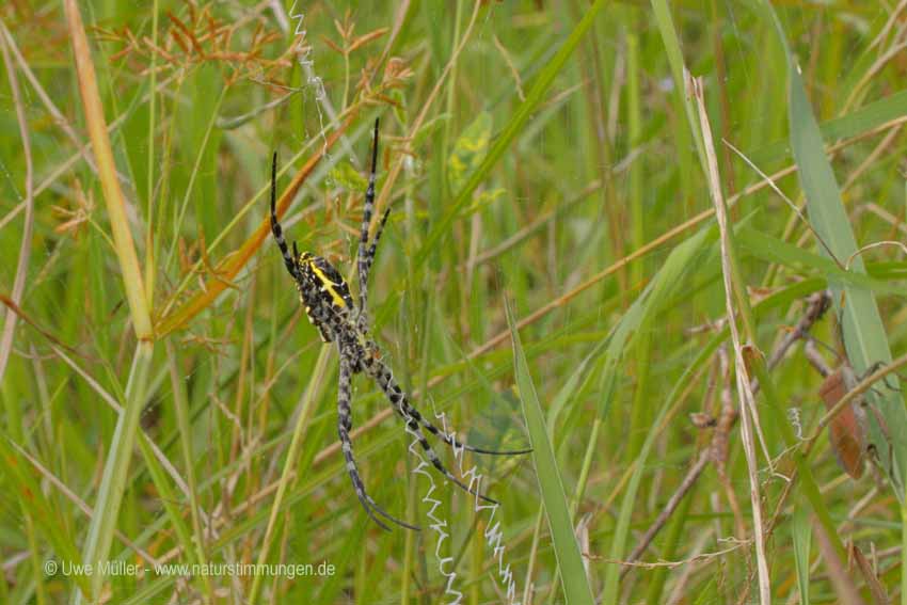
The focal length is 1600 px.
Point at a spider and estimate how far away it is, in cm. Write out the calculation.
Location: (357, 340)
Opposite edges: (274, 155), (415, 529)
Size in pixels = √((415 - 274)² + (529 - 155)²) = 400 px
Real size ≈ 6.6 cm
Distance from the camera = focal length · real size / size in pixels = 1600 · 6.6 / 400 = 26.4 cm
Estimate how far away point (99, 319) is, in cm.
30.1
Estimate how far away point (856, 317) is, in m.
0.24
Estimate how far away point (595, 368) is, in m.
0.25
